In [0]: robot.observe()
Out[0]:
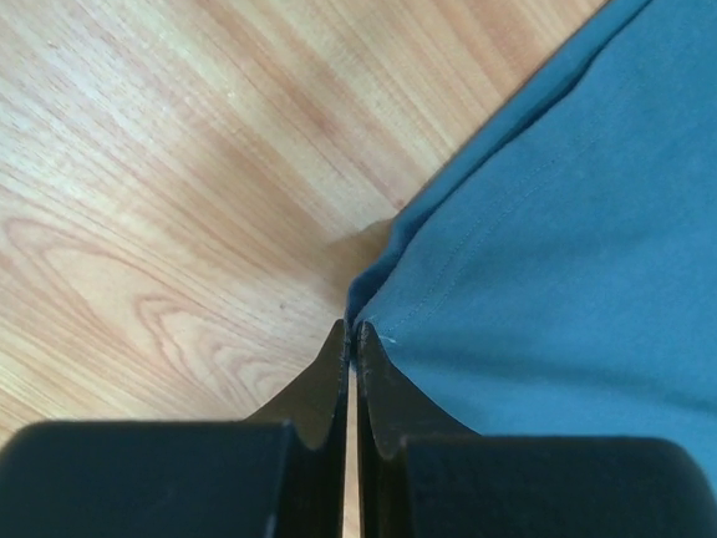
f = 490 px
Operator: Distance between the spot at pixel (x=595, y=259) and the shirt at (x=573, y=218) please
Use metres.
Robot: 0.022 m
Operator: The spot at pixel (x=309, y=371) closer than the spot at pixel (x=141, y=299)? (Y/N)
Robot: Y
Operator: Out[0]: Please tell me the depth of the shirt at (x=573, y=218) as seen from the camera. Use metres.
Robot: 0.176 m
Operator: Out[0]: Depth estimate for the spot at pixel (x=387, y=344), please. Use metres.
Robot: 0.174 m
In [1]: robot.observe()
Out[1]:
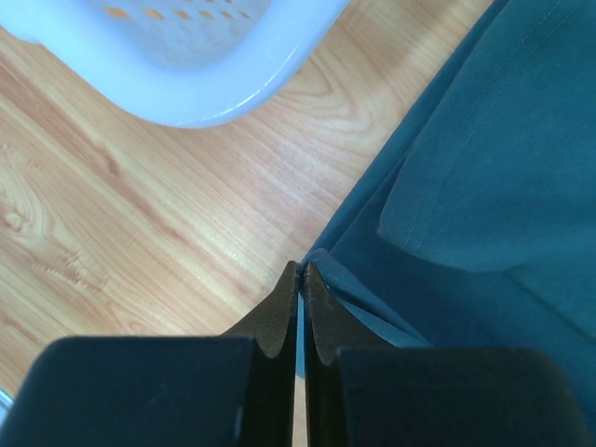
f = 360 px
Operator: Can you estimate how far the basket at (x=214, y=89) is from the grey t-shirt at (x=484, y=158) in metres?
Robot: 0.133 m
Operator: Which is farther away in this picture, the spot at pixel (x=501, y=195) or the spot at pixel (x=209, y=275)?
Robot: the spot at pixel (x=209, y=275)
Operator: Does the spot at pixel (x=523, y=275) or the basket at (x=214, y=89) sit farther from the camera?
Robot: the spot at pixel (x=523, y=275)
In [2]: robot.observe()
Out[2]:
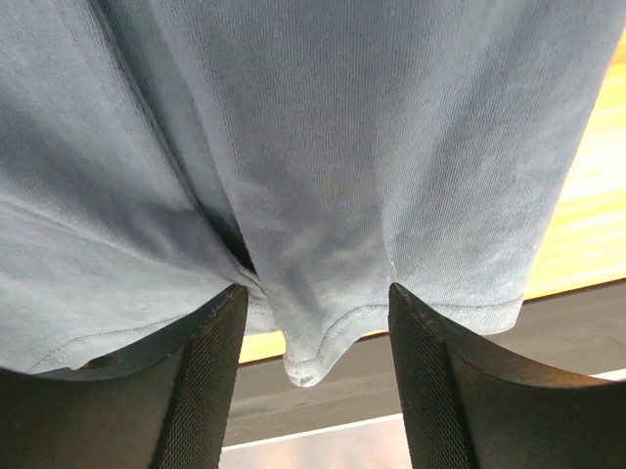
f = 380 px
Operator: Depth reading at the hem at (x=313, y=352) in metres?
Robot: 0.183 m
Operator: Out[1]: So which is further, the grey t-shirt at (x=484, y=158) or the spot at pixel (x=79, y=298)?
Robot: the spot at pixel (x=79, y=298)
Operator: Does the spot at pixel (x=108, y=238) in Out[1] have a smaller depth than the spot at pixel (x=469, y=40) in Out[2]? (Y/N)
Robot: N
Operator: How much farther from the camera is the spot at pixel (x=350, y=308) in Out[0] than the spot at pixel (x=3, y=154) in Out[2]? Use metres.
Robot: 0.072 m
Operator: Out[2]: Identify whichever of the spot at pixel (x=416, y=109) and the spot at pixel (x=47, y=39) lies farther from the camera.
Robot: the spot at pixel (x=416, y=109)
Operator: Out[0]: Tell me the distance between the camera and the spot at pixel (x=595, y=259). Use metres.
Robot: 0.186 m
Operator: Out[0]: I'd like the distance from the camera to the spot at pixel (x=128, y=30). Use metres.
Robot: 0.128 m
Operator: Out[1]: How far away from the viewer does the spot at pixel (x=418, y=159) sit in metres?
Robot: 0.175 m
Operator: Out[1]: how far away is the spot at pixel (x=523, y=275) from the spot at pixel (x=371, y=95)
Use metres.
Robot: 0.118 m
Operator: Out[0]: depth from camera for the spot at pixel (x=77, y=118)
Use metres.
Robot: 0.133 m
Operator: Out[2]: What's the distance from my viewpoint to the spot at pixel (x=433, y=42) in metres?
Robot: 0.091 m
